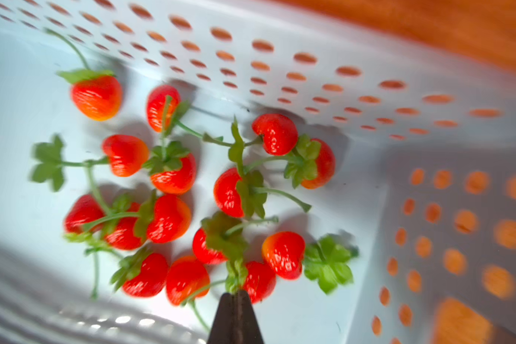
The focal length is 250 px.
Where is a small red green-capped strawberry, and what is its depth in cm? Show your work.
Pixel: (124, 148)
Edges: (119, 134), (135, 172)
Span in the image = √((135 − 119)² + (172 − 134)²) = 41 px
True span ≈ 2.3 cm
Distance from the camera = focal length × true span / span in the image = 250 × 2.3 / 41 = 14.0 cm
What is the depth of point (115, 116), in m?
0.160
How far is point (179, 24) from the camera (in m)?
0.091
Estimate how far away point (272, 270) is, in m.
0.144
